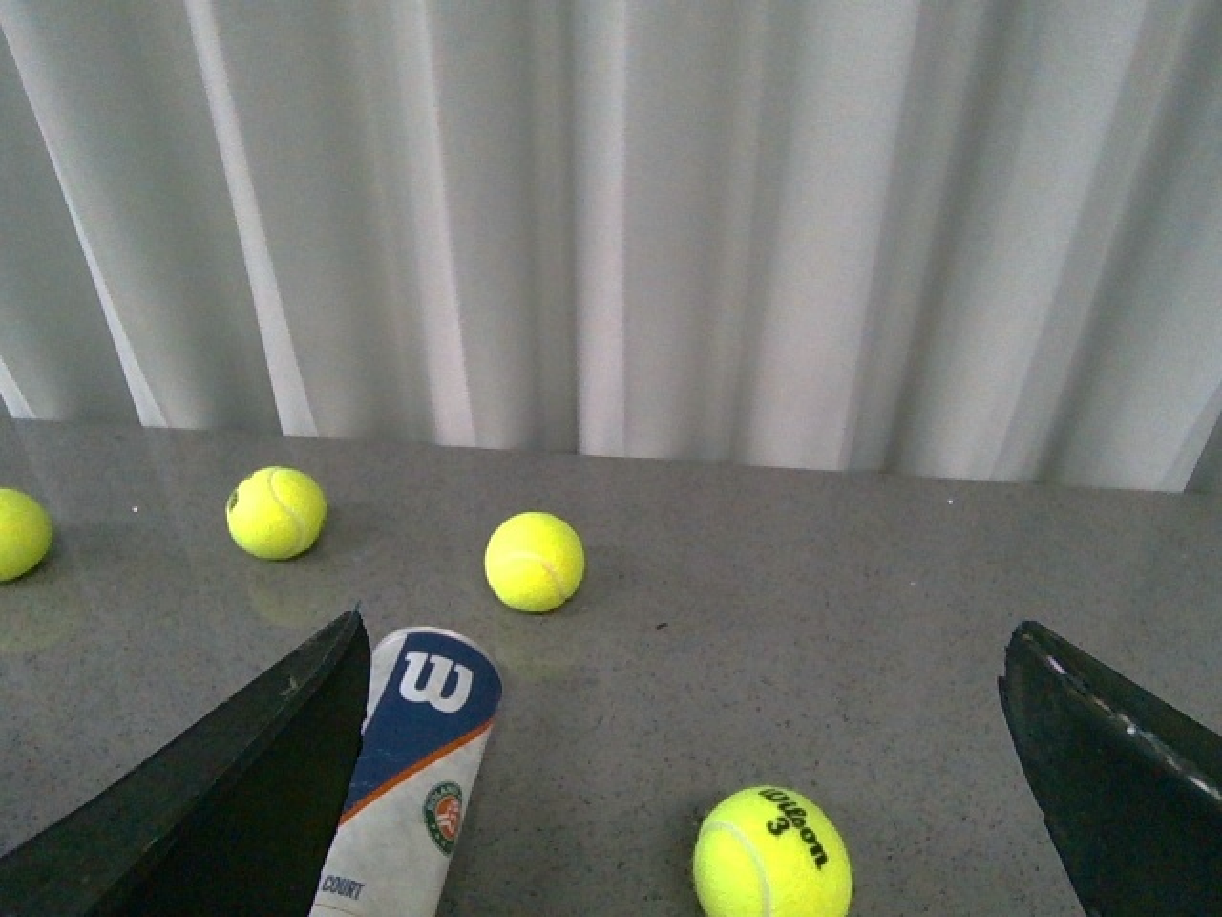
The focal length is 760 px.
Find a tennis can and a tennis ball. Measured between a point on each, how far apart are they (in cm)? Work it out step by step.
Tennis can: pixel (424, 755), depth ≈ 34.9 cm
Tennis ball: pixel (768, 853), depth ≈ 31.3 cm
Gap in the image plane ≈ 15.3 cm
Depth gap = 34.9 - 31.3 = 3.6 cm
Distance = √(gap in the image plane² + depth gap²) = √(15.3² + 3.6²) = 15.7 cm
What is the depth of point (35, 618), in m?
0.517
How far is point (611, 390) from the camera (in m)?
0.698
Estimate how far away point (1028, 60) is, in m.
0.561
